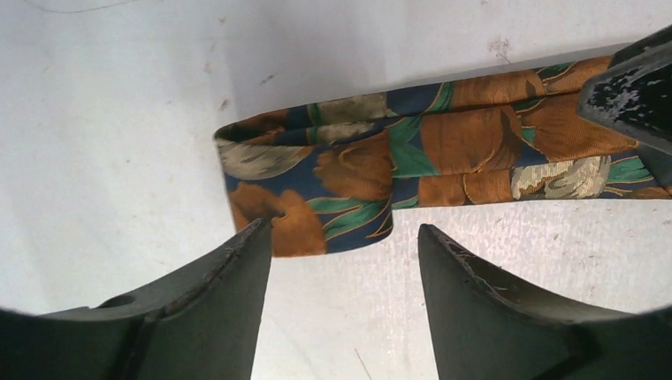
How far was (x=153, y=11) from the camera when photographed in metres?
0.205

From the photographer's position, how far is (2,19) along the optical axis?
216 mm

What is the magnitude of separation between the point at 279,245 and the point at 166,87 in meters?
0.115

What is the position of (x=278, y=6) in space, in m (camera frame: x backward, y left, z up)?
(-0.196, 0.030, 0.095)

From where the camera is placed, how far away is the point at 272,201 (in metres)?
0.176

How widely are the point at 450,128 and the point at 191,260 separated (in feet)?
0.609

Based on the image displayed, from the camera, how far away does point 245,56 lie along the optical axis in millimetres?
207

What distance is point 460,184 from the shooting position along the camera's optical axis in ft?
0.680

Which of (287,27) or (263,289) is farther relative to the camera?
(287,27)

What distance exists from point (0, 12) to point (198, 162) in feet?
0.435

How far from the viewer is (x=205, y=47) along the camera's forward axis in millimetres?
208

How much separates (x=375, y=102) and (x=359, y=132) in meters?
0.020

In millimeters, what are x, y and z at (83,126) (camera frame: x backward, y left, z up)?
(-233, 153, 38)

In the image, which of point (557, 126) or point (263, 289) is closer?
point (263, 289)

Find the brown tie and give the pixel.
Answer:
[465, 143]

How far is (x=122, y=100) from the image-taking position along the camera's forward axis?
0.224m

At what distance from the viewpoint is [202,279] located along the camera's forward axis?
90 millimetres

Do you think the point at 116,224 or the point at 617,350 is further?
the point at 116,224
